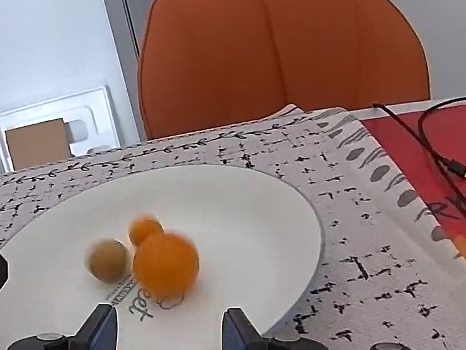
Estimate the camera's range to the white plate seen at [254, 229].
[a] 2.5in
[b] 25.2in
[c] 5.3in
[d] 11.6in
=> d
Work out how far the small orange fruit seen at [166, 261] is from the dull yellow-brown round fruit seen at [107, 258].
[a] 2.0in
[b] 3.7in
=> a
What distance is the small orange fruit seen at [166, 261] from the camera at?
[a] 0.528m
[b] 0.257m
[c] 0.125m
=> b
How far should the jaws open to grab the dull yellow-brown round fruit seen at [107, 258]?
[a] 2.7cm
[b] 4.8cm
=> a
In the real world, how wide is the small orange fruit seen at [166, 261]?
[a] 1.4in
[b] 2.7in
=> a
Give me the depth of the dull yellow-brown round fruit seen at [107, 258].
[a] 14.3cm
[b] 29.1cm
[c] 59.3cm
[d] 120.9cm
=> b
